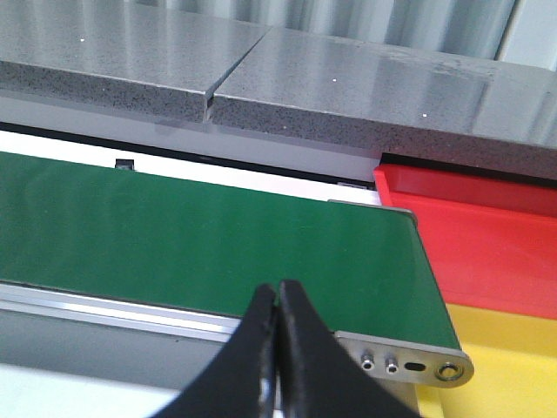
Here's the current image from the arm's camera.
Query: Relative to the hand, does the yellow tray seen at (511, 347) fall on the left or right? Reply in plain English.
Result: Relative to the end effector, the yellow tray falls on the right.
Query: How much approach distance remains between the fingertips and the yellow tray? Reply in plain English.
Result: For the fingertips to be even with the yellow tray, the arm must advance 179 millimetres.
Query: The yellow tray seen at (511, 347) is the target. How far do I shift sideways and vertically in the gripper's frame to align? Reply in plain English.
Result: To center the yellow tray seen at (511, 347) on the tool axis, the gripper moves 180 millimetres to the right and 157 millimetres down.
